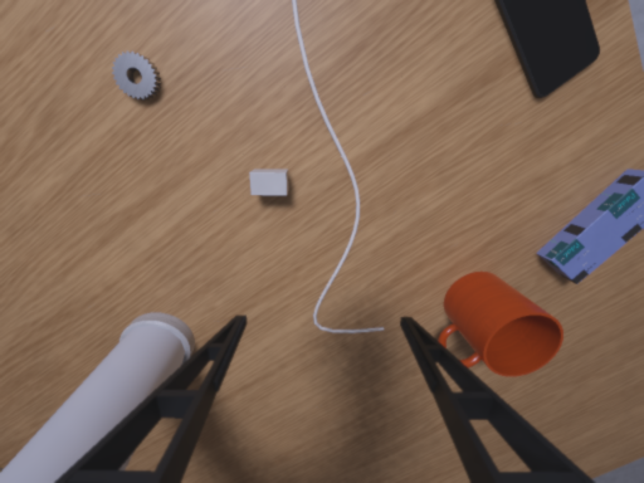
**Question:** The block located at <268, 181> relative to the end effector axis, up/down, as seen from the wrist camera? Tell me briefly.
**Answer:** Jog 35 millimeters up.

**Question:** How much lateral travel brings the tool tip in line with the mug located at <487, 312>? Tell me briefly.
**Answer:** Should be 187 millimeters to the right.

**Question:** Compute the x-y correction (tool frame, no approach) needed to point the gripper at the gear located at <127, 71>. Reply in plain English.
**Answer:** Needs 183 millimeters to the left and 136 millimeters up to point at the gear located at <127, 71>.

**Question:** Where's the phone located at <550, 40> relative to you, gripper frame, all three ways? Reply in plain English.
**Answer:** Looks like 227 millimeters to the right, 168 millimeters up and 223 millimeters forward.

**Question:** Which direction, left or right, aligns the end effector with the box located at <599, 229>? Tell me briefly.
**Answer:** Right, as far as I can tell.

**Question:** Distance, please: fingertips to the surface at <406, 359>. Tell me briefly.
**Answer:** Roughly 365 millimeters.

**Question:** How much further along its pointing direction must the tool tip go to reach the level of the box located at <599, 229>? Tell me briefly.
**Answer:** The box located at <599, 229> is 220 millimeters ahead.

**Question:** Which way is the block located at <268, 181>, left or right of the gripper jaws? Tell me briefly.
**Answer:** Left.

